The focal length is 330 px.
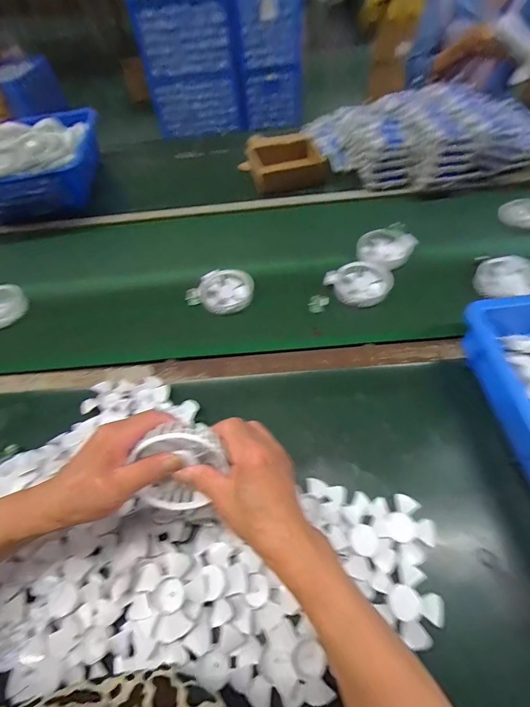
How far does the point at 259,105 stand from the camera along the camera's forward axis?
2312 mm

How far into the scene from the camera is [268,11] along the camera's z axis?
1941 mm

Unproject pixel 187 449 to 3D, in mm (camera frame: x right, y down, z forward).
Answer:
(-73, 90, 311)

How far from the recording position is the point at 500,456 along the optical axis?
16.90 inches

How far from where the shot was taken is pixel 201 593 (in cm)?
34.7

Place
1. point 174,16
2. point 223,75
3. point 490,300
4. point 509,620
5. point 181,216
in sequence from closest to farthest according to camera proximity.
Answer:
1. point 509,620
2. point 490,300
3. point 181,216
4. point 174,16
5. point 223,75

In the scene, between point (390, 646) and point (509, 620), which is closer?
point (390, 646)

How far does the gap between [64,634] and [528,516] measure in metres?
0.533

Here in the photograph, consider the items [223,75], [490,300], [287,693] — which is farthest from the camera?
[223,75]

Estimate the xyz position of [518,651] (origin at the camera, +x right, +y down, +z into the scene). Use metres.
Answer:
(0.254, 0.299, 0.333)

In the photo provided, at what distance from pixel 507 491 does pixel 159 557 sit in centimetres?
42.9

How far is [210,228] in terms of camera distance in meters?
0.786

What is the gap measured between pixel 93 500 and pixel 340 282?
0.493m

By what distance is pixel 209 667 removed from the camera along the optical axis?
0.328m

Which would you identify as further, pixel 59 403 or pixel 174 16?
pixel 174 16

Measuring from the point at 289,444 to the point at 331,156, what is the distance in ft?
2.489

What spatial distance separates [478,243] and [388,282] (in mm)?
267

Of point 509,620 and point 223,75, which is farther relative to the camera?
point 223,75

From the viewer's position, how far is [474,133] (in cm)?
69.5

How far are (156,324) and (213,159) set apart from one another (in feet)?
1.962

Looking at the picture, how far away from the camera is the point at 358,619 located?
243mm

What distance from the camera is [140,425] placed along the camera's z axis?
0.974ft

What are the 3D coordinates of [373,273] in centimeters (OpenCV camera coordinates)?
(19.4, -14.3, 59.5)
